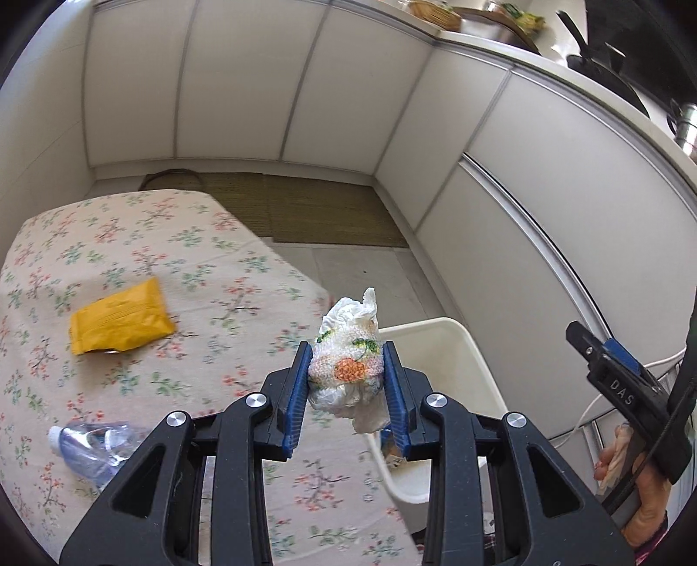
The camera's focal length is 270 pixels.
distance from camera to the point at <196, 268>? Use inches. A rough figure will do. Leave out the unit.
12

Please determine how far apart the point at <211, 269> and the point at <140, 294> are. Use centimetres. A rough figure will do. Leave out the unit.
10

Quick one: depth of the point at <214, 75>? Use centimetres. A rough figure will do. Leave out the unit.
56

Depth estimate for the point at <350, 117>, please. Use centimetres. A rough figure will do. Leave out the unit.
83

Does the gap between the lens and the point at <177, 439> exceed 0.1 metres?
No.

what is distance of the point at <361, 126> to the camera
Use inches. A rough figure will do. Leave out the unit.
34

